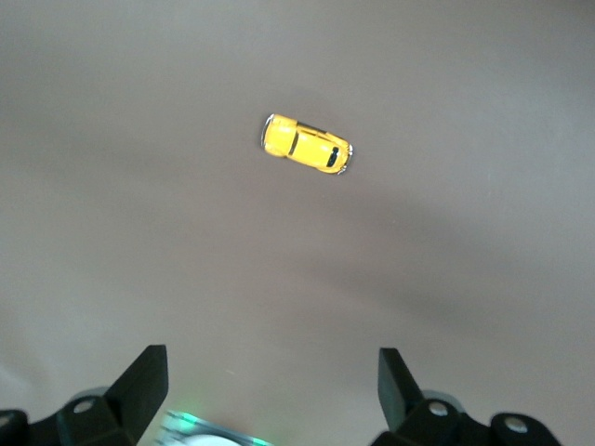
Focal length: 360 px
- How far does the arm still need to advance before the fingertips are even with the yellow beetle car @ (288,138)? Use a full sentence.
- Along the tool axis, the yellow beetle car @ (288,138) sits beyond the tool tip by 27.7 cm.
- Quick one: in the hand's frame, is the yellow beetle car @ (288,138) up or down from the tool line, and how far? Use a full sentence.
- The up/down move of the end effector in its own frame that lines it up with the yellow beetle car @ (288,138) is 12.9 cm up.
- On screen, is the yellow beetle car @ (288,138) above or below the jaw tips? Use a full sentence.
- In the camera image, the yellow beetle car @ (288,138) is above the jaw tips.
